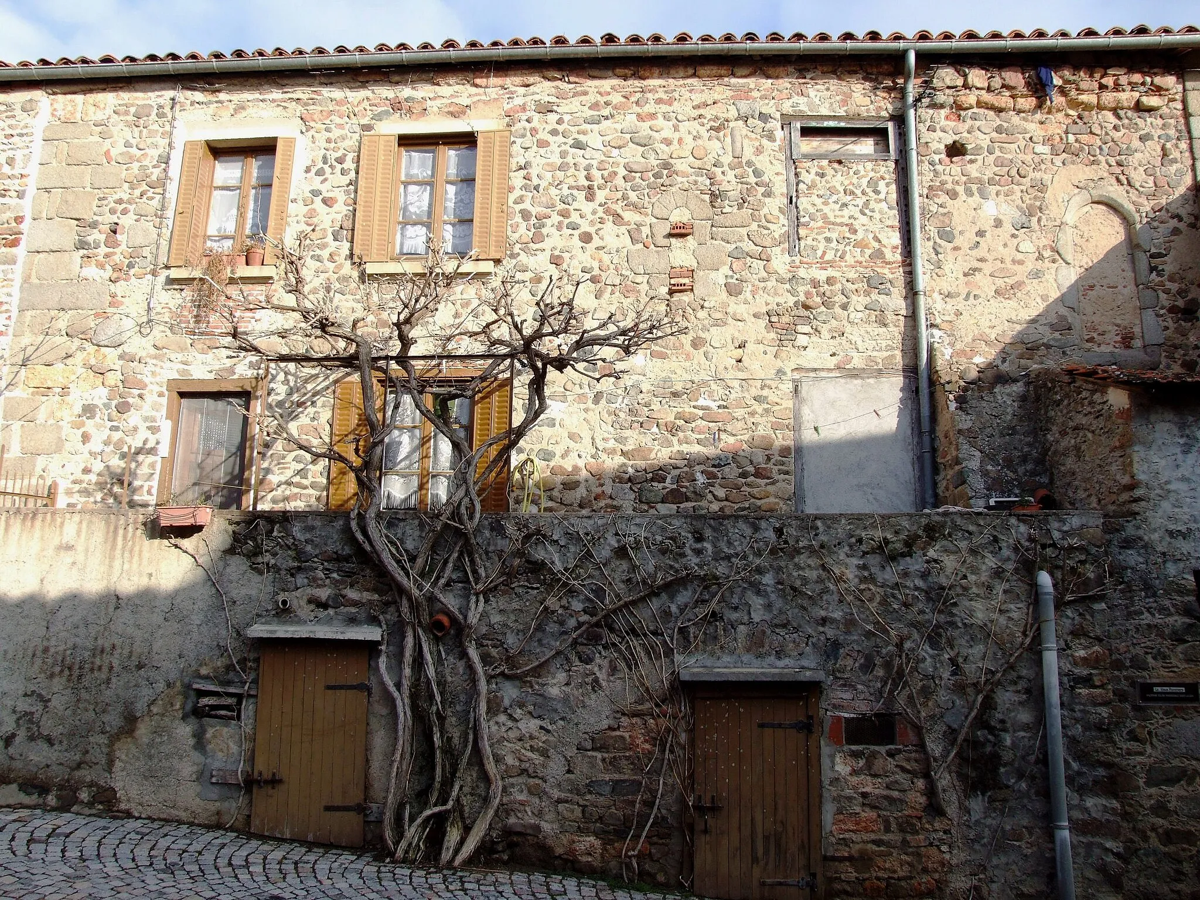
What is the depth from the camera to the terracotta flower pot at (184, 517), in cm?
631.2
